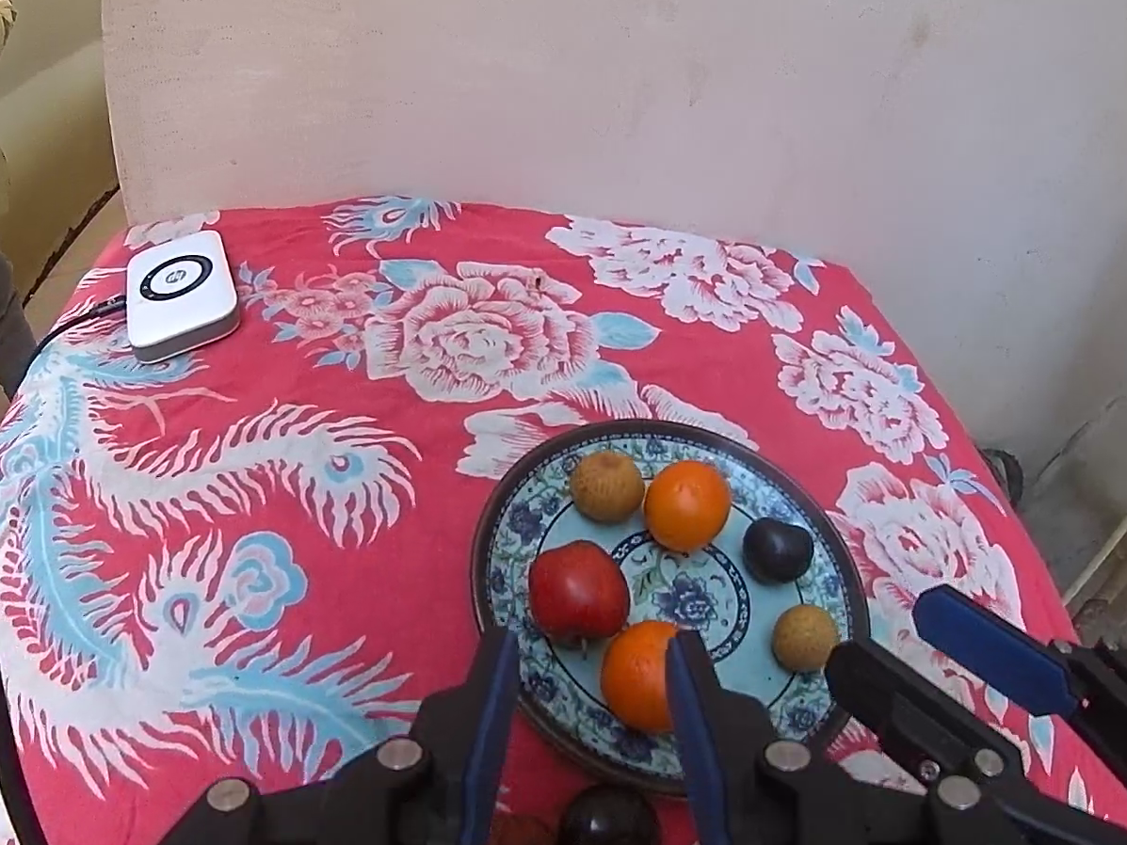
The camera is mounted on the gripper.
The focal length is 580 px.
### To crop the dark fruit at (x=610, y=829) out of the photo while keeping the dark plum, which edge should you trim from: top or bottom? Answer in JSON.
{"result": "bottom"}

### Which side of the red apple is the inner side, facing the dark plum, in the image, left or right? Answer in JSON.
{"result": "right"}

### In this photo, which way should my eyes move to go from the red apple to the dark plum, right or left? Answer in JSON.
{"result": "right"}

